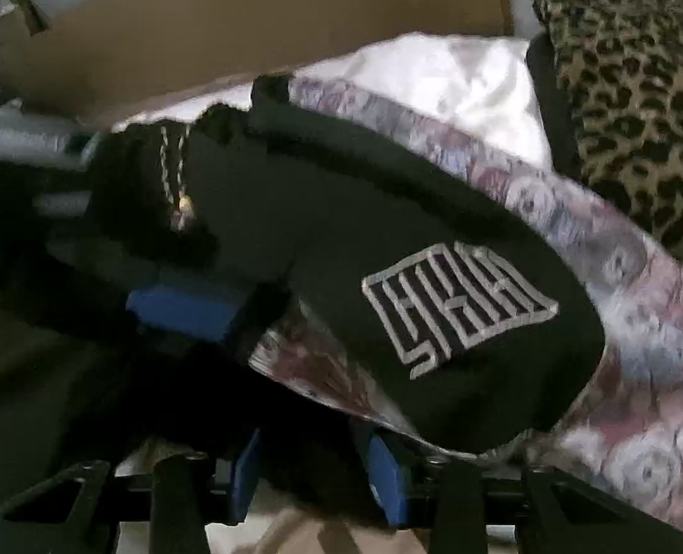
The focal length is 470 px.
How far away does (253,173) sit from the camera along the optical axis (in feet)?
1.178

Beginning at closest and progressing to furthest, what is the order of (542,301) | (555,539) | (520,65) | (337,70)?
(555,539), (542,301), (520,65), (337,70)

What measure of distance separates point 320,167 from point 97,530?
32.1cm

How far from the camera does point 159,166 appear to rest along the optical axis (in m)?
0.422

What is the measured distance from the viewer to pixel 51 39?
66.1 cm

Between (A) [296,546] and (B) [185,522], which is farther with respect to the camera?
(A) [296,546]

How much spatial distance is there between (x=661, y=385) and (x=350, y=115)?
0.294 metres

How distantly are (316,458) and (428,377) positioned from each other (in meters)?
0.065

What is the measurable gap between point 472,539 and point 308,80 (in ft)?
1.418

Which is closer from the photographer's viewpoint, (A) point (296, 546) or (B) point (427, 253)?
(A) point (296, 546)

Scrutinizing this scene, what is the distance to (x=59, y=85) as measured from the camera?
0.736 metres

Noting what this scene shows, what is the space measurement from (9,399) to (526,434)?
0.358 meters

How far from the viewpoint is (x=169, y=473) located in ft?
0.263

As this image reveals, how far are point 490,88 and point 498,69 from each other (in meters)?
0.038

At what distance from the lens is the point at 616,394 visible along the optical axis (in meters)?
0.184

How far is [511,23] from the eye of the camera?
0.473 meters

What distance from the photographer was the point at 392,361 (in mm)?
221

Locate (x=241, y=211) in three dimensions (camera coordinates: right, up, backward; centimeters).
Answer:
(-7.2, 4.8, -33.5)

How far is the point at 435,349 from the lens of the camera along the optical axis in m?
0.217

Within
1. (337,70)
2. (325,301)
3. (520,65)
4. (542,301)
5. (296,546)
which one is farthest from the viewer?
(337,70)

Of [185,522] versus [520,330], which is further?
[520,330]

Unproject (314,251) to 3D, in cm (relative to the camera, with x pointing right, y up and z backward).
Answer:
(-1.7, 1.6, -29.5)

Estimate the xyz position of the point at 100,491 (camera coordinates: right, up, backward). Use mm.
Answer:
(-43, -38, -70)
